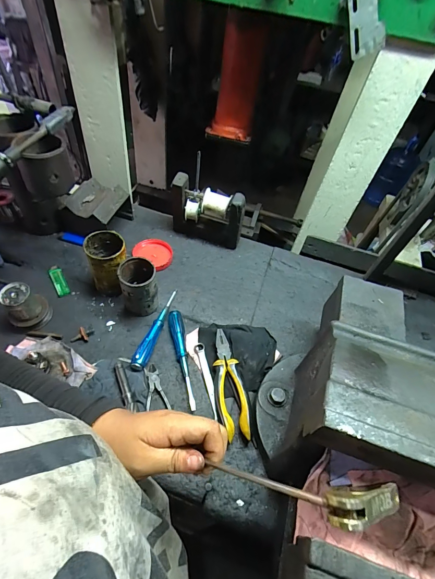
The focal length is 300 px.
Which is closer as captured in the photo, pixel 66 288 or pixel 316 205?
pixel 66 288

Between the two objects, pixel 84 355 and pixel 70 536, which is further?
pixel 84 355

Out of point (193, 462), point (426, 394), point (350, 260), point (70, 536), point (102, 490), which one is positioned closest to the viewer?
point (70, 536)

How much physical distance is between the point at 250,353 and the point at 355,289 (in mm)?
210

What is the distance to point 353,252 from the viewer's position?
74.3cm

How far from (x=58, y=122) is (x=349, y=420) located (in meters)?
0.665

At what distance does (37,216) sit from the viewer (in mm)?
687

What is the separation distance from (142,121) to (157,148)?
3.89 inches

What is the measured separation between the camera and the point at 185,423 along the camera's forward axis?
0.820 ft

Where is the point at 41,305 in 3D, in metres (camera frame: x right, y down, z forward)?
(-0.350, 0.032, 0.581)

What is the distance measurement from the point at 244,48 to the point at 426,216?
49.8cm

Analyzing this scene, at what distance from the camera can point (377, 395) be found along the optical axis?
273mm

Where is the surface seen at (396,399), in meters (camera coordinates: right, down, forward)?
(0.160, 0.100, 0.274)

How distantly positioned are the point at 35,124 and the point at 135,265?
32.7 cm

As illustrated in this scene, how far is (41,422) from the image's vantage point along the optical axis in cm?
19.2

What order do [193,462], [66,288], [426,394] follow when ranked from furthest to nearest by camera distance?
[66,288] → [426,394] → [193,462]

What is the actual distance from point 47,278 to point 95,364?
0.243m

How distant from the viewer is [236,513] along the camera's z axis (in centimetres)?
41.1

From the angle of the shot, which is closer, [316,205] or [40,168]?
[40,168]

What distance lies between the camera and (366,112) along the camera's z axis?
25.55 inches

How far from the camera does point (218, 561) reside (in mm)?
986

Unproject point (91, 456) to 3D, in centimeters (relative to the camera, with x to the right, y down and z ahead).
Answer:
(-8.5, 11.3, 19.2)

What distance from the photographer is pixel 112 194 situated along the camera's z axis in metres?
0.707
